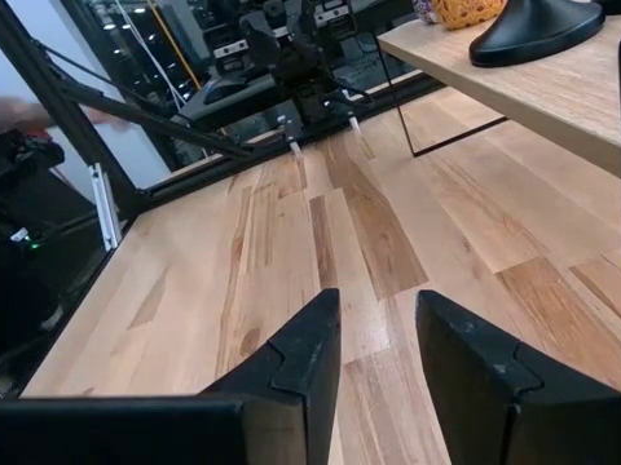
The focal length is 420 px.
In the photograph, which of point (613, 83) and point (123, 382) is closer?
point (613, 83)

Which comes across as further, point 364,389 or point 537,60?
point 364,389

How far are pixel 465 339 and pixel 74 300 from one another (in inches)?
24.00

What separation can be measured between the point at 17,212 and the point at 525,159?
2.881 ft

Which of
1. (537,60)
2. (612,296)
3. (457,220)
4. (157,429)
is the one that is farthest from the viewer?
(457,220)

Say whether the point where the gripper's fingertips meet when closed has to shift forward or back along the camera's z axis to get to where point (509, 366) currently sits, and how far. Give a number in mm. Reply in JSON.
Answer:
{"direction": "back", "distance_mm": 45}

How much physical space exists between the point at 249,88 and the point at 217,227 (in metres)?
0.608

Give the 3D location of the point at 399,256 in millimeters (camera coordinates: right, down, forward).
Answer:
(79, 21, 366)

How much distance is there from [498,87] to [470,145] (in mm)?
312

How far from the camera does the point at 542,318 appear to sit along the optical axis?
25.2 centimetres

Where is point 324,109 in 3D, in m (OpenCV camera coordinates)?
(0.025, -0.211, 0.718)

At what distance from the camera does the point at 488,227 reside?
34.7cm

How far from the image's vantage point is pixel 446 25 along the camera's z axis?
1.124 ft

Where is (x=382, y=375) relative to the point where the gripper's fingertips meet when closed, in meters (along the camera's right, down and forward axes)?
(0.027, 0.074, 0.162)

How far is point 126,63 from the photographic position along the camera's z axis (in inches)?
141.47

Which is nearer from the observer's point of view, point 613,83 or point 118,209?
point 613,83

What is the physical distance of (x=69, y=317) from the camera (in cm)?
54.4

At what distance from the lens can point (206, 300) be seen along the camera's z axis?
43.9 centimetres

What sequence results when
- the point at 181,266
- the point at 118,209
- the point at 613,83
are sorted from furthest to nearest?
the point at 118,209 → the point at 181,266 → the point at 613,83

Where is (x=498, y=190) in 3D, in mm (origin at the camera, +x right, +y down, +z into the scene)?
(180, -40, 385)

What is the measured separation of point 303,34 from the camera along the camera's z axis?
51.2 cm

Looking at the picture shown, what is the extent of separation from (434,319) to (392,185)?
40.9 cm

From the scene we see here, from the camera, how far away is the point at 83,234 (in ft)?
2.645

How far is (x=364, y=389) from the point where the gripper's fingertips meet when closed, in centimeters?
18.0

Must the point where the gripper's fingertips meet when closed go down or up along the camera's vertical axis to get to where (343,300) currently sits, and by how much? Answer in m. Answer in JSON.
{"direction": "down", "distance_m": 0.038}

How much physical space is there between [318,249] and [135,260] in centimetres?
31.2

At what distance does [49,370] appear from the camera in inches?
17.73
